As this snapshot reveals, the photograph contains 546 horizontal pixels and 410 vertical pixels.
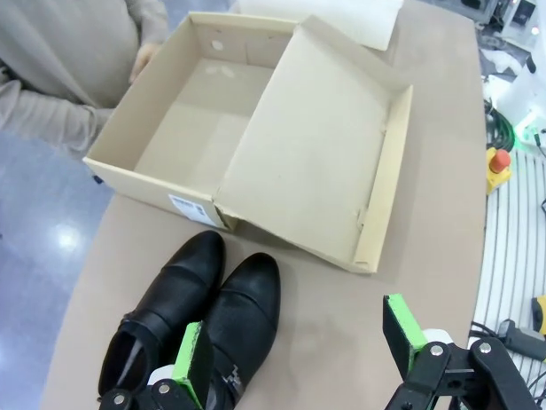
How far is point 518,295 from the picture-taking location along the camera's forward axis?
0.498m

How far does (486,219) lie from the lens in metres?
0.571

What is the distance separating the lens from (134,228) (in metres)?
0.472

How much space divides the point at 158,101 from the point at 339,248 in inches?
14.69

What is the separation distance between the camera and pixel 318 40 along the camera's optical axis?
473mm

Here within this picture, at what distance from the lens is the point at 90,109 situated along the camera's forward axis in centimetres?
52.3

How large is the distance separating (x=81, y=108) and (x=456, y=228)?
67.9 cm

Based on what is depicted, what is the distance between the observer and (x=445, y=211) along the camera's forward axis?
450 millimetres

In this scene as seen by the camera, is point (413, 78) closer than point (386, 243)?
No

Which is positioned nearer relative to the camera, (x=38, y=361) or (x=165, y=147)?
(x=165, y=147)

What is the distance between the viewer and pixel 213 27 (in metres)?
0.504

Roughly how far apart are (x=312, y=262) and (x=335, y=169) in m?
0.134

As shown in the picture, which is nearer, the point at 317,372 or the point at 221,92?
the point at 317,372

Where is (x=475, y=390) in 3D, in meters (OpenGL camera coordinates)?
(0.063, -0.057, -0.074)

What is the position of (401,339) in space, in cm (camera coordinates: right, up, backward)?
(4.4, -4.6, -9.8)

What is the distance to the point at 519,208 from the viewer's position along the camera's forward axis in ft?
1.877

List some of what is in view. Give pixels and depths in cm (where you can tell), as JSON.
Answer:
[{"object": "box", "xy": [130, 164]}, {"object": "shoes", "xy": [202, 305], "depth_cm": 38.5}]

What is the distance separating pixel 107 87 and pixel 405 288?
652 millimetres
